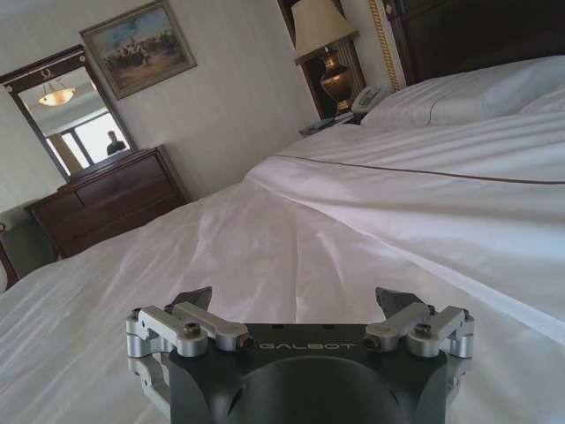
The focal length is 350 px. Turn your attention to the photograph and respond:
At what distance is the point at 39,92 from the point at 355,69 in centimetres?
264.4

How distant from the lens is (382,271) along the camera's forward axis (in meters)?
0.548

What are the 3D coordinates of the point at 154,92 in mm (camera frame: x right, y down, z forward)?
(-1151, -1131, 3180)

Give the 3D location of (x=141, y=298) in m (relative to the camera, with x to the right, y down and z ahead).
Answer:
(-0.315, 0.192, 0.792)

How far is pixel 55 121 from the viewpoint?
9.926 feet

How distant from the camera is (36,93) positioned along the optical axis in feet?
9.635

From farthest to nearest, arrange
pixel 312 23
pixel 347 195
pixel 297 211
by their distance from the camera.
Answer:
pixel 312 23 > pixel 297 211 > pixel 347 195

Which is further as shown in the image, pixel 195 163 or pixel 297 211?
pixel 195 163

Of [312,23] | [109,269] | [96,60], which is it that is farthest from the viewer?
[96,60]

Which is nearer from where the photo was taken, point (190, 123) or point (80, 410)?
point (80, 410)

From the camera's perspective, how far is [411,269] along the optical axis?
0.524 meters

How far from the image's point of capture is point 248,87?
3357mm

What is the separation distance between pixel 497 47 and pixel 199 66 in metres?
2.594

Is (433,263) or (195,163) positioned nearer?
(433,263)

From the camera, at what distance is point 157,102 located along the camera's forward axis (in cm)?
320.7

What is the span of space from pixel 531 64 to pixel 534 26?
0.520 feet

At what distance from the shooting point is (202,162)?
3433 mm

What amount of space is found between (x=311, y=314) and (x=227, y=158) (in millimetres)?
3107

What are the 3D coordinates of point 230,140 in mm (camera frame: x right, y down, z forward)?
(-475, -734, 3441)

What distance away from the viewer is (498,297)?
1.202 ft

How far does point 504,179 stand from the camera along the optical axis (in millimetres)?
476

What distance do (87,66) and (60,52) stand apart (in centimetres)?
21.7

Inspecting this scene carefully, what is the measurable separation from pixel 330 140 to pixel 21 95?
117.64 inches
